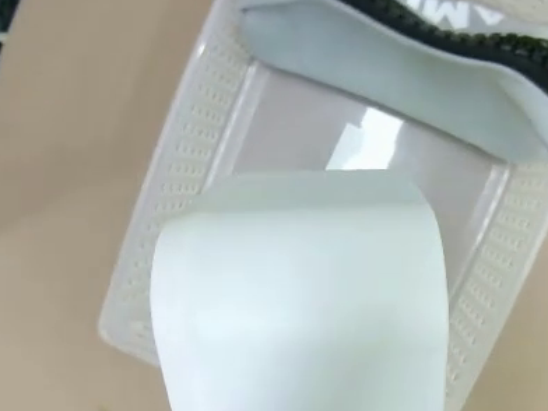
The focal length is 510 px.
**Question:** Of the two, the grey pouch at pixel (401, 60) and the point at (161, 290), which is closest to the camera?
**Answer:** point at (161, 290)

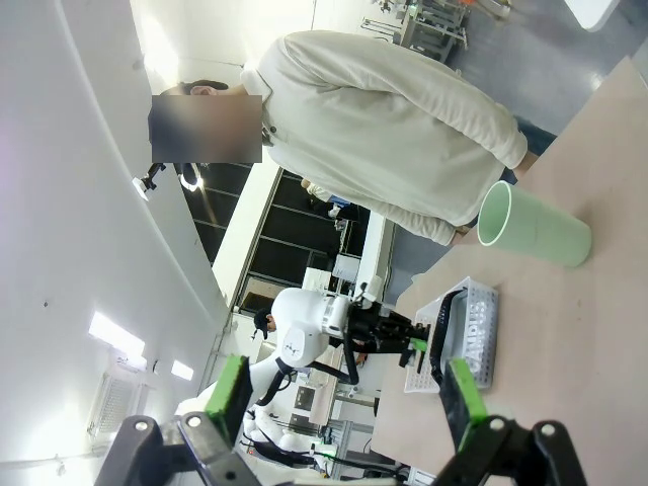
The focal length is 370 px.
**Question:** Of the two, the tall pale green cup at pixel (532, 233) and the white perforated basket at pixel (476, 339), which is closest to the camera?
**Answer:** tall pale green cup

